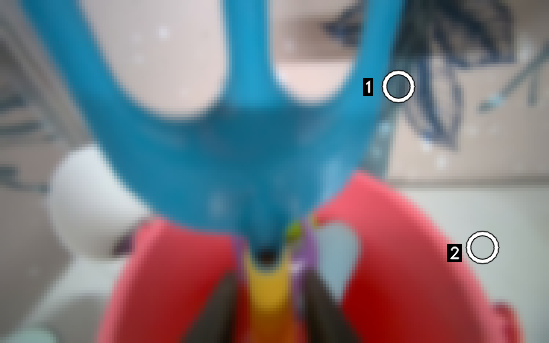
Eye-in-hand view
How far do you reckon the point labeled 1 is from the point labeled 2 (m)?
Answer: 0.275 m.
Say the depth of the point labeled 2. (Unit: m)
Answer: 0.298 m.
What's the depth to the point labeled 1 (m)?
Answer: 0.349 m.
